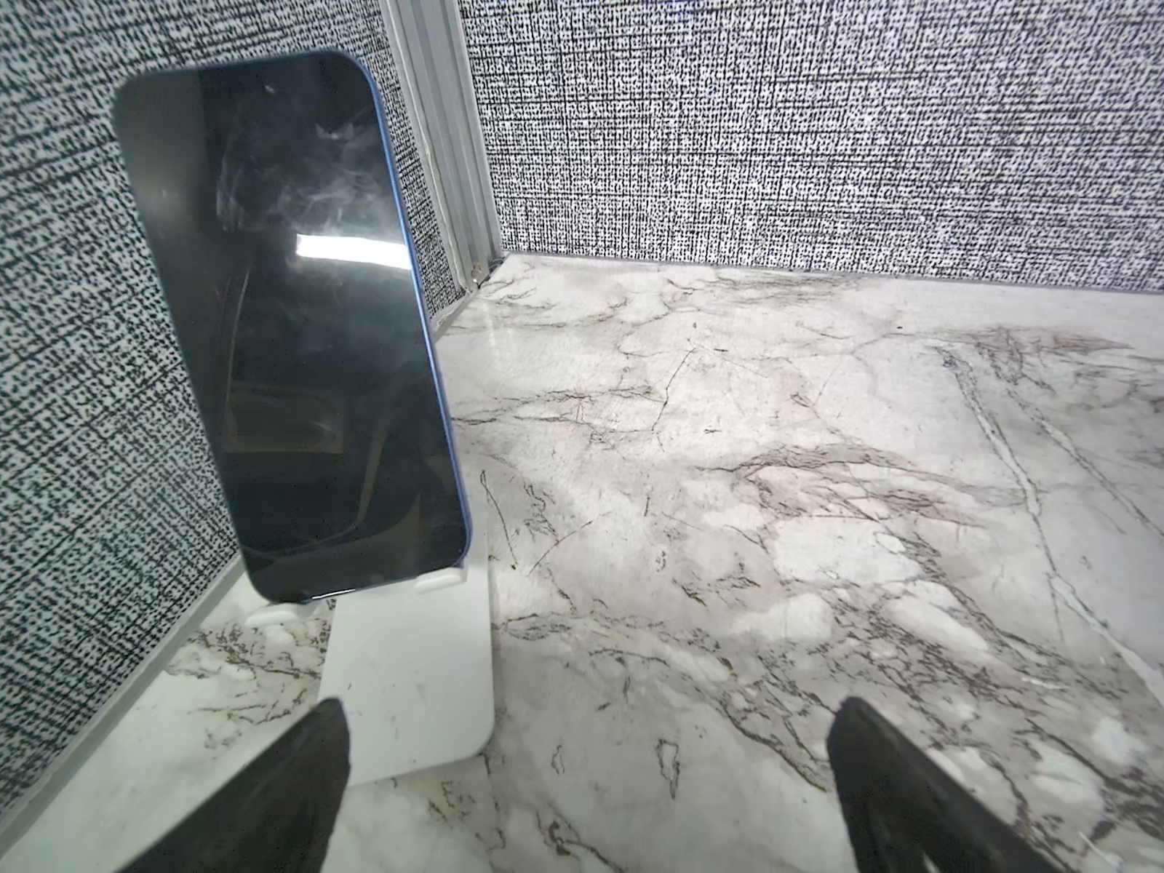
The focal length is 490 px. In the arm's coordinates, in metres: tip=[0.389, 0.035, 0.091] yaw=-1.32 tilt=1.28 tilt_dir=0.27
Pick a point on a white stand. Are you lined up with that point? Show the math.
White stand: at (409, 679)
Where the gripper would land if lowered vertically: (601, 837)
Offset right in the picture: about -0.072 m
Offset up in the picture: about 0.047 m
Picture right, in the arm's axes = (cos(yaw), sin(yaw)) = (cos(-1.32), sin(-1.32)) = (0.248, -0.969)
Picture up, in the arm's axes = (-sin(yaw), cos(yaw)) = (0.969, 0.248)
Move = offset right * picture right + offset up * picture up = -0.072 * (0.248, -0.969) + 0.047 * (0.969, 0.248) = (0.028, 0.081) m
Target = tip + move = (0.389, 0.035) + (0.028, 0.081) = (0.417, 0.116) m
Length of the move = sqrt(0.028^2 + 0.081^2) = 0.086 m
Lined up (within 0.02 m)? 0.086 >= 0.02, so no
